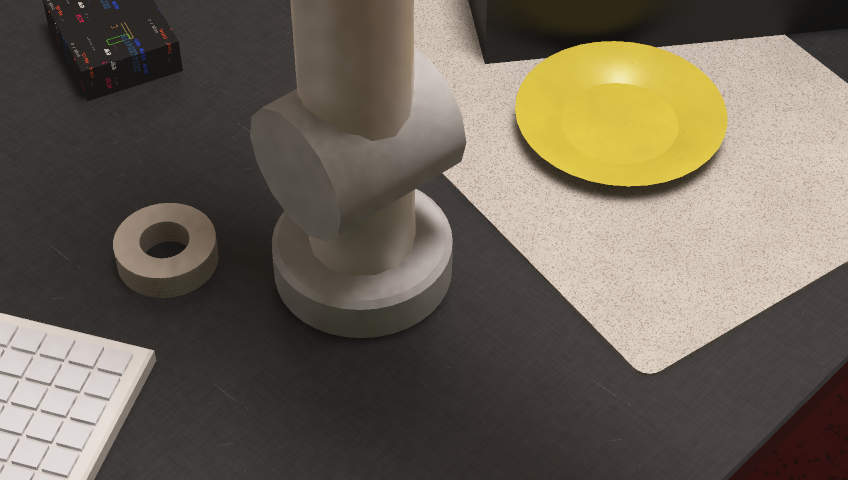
depth to the box seen at x=113, y=43: 116cm.
the plate seen at x=621, y=113 distance to camera: 114cm.
distance from camera to pixel x=634, y=81: 116cm.
farther from camera (pixel x=258, y=180 vs pixel x=281, y=118): Pixel x=258, y=180.
